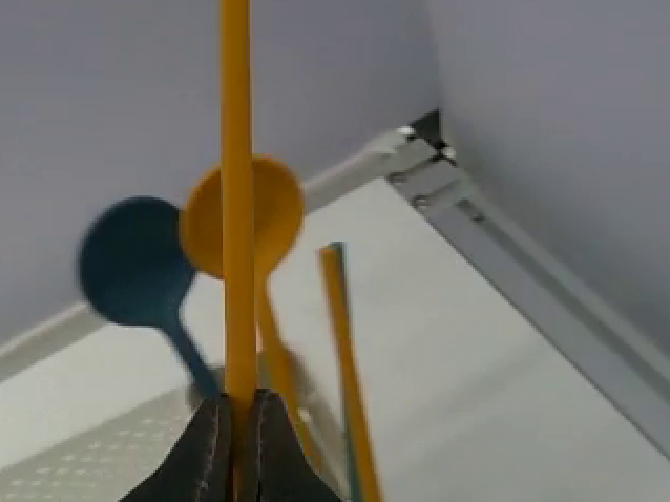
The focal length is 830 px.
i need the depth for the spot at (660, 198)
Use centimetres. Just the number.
40.9

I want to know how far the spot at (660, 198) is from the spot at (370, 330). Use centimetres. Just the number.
16.1

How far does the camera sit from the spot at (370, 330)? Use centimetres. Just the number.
46.3

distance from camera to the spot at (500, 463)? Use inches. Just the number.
15.6

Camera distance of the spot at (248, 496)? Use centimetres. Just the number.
9.6

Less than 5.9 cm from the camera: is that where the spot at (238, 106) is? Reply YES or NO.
NO

